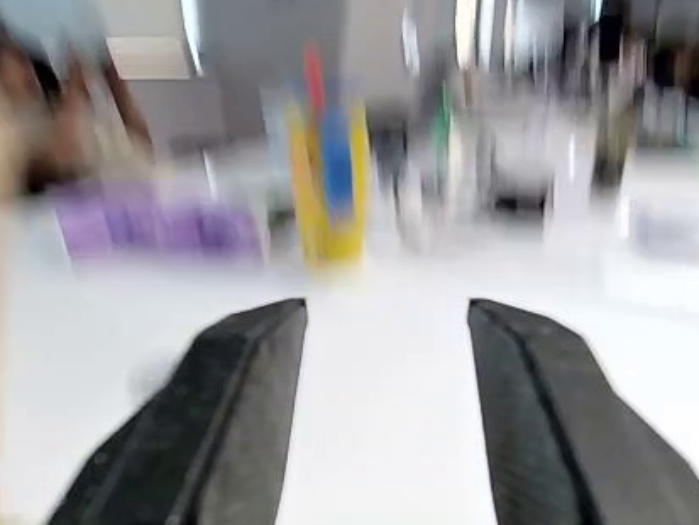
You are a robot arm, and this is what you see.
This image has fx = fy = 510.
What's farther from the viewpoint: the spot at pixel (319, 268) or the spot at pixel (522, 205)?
The spot at pixel (522, 205).
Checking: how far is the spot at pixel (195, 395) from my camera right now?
6.4 centimetres.
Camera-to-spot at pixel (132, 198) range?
65.0 centimetres.
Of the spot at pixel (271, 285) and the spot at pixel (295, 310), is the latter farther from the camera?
Nope.
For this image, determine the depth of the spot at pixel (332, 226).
55.4 centimetres.
